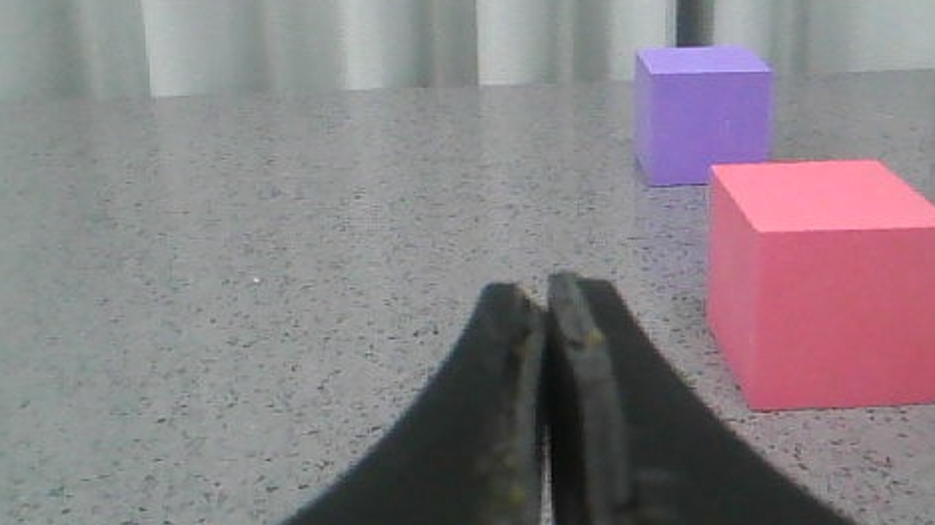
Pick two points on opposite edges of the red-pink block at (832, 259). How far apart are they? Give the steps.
Real size ~ 8.2 cm
Opposite edges: (832, 162), (832, 406)
Apparent size = 406 - 162 = 244 px
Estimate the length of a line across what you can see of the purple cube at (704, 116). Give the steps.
Real size ~ 7.6 cm
Opposite edges: (704, 46), (704, 182)
Apparent size = 182 - 46 = 136 px
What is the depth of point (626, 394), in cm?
8.1
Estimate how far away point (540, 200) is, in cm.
48.8
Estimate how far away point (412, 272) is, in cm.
41.1
